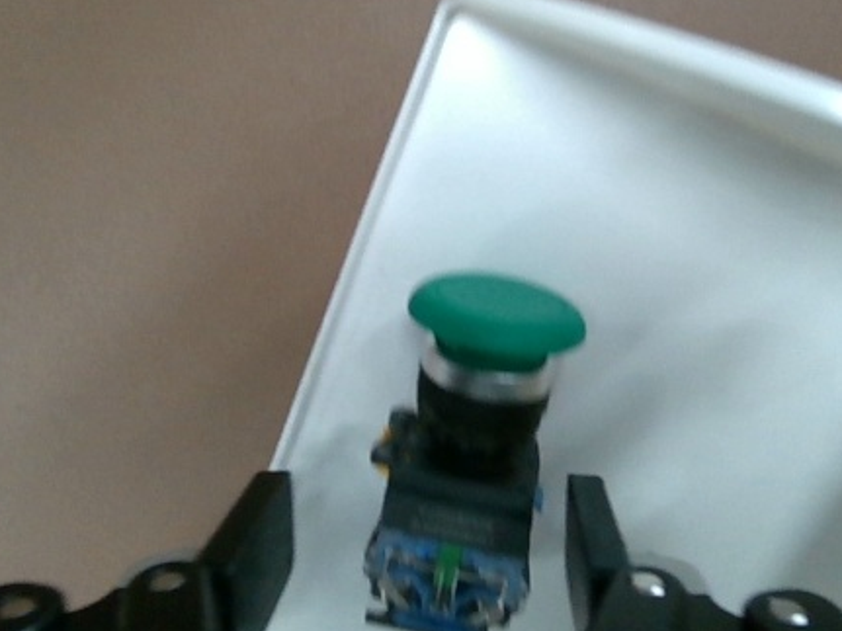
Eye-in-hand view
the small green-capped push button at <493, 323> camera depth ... 17cm
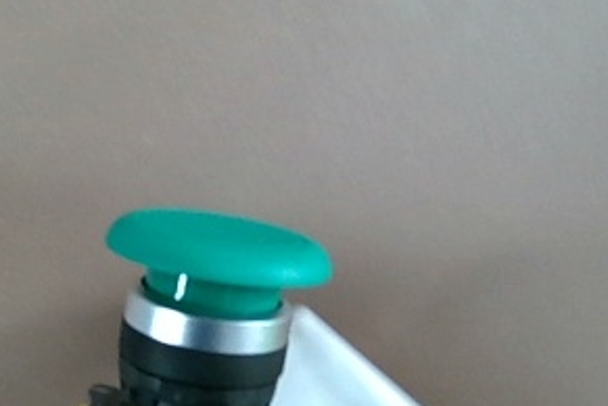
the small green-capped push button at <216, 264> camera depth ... 13cm
